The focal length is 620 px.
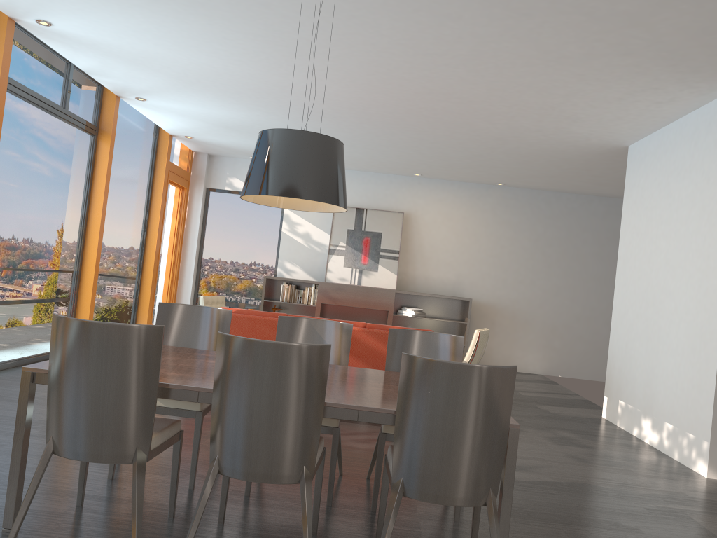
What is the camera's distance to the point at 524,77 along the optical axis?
17.6 ft

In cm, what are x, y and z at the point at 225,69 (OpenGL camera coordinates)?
(-130, 189, -604)

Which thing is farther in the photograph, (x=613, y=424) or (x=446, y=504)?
(x=613, y=424)

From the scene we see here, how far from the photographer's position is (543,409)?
719 centimetres

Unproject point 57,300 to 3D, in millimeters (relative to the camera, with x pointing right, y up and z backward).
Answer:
(-3399, -412, -7001)

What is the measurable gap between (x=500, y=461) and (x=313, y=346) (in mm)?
904

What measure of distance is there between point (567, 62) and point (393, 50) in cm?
139

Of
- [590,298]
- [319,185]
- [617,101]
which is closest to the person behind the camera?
[319,185]

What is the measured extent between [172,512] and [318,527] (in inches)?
28.2

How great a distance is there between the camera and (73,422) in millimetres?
2512

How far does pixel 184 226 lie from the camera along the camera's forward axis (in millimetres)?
10657

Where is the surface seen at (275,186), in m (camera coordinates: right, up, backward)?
(-0.40, 0.37, -3.01)

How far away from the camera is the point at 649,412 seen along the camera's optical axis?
5977mm

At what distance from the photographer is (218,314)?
400 centimetres

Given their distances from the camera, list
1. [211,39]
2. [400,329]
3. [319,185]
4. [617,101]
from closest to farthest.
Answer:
[319,185] → [400,329] → [211,39] → [617,101]

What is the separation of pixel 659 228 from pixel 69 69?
638 cm

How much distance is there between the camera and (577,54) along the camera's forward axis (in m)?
4.75

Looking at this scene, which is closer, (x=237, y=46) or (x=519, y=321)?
(x=237, y=46)

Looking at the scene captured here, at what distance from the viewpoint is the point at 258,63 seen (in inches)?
227

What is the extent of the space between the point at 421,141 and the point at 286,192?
17.7 ft

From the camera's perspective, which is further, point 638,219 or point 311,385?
point 638,219

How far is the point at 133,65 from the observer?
6251 millimetres

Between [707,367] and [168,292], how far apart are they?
8.13 meters
